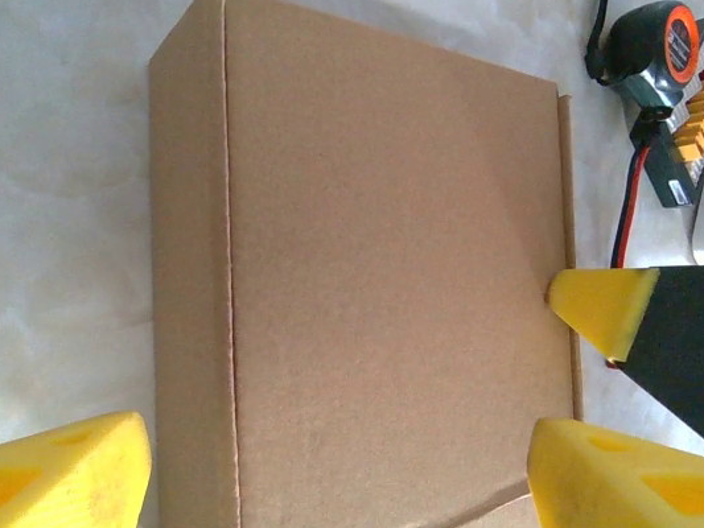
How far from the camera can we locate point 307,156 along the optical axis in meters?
0.135

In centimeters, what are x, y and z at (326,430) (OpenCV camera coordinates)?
(-0.7, 4.4, 13.8)

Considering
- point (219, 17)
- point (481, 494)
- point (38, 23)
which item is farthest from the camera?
point (481, 494)

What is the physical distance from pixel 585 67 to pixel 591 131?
0.039 meters

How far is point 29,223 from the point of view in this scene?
0.140 m

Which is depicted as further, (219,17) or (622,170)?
(622,170)

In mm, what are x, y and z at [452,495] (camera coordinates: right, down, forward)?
(32, 73, 167)

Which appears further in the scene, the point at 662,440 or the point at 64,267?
the point at 662,440

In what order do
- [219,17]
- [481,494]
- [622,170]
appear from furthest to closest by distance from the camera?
[622,170]
[481,494]
[219,17]

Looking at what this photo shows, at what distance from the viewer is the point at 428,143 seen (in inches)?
6.43

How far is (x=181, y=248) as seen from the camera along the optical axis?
0.139 meters

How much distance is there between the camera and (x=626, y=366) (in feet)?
0.566

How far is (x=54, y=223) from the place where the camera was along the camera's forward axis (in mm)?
144

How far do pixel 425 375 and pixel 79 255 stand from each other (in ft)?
0.357

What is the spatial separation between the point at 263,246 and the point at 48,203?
6.8 cm

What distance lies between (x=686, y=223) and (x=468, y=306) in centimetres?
31.0

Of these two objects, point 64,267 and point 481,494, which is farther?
point 481,494

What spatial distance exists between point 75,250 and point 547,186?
16.8 cm

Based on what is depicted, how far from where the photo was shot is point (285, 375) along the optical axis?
5.12 inches

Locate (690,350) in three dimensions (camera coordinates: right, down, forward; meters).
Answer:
(0.105, 0.027, 0.164)

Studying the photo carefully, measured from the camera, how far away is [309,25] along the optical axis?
0.448ft

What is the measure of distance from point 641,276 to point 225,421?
13.8 centimetres

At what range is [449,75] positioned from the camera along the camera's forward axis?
0.170 m
